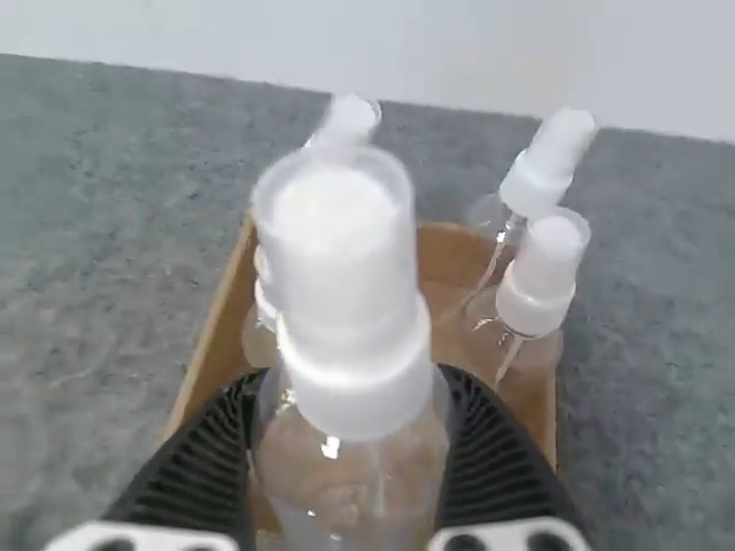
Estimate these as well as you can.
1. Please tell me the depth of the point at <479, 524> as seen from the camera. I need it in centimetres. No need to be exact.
8
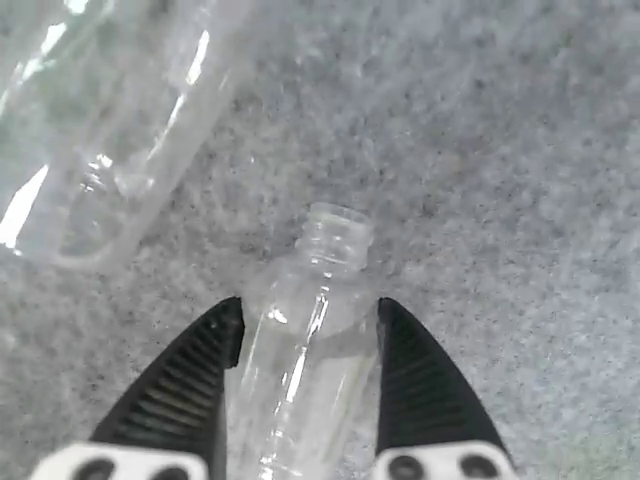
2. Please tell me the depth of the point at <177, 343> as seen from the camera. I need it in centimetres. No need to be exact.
11
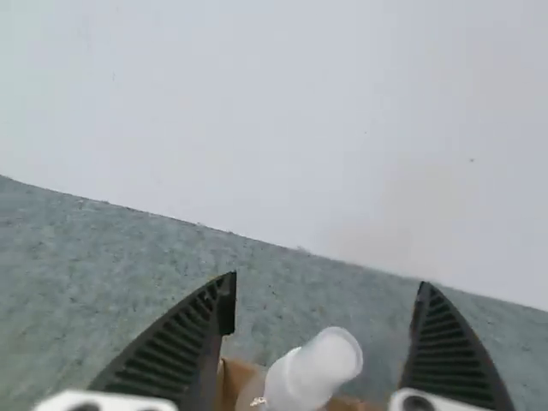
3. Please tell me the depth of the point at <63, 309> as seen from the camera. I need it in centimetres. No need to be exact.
34
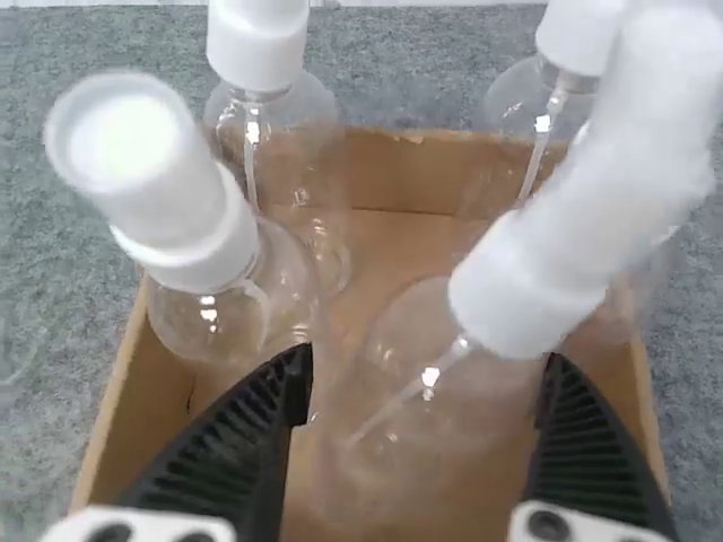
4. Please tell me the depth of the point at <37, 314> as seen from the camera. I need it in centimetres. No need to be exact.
24
